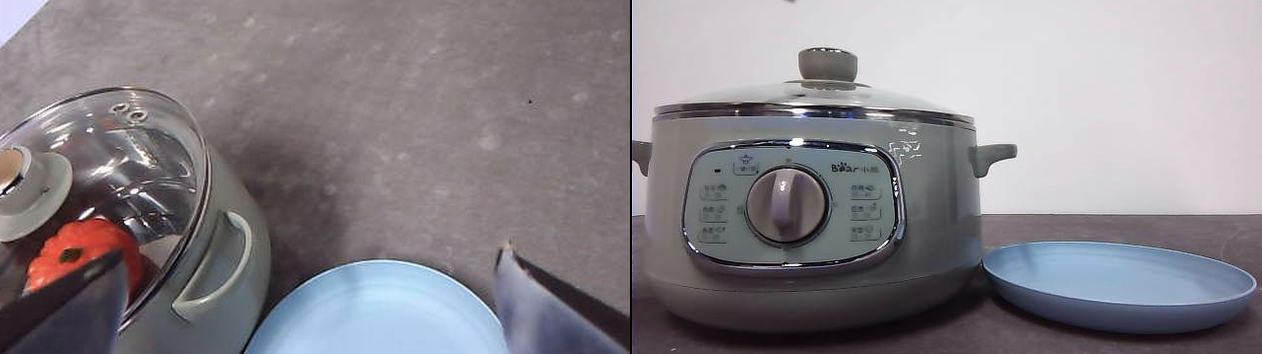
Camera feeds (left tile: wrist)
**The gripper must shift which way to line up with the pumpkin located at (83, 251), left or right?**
left

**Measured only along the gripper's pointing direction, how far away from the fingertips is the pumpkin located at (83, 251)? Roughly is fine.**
approximately 0.26 m

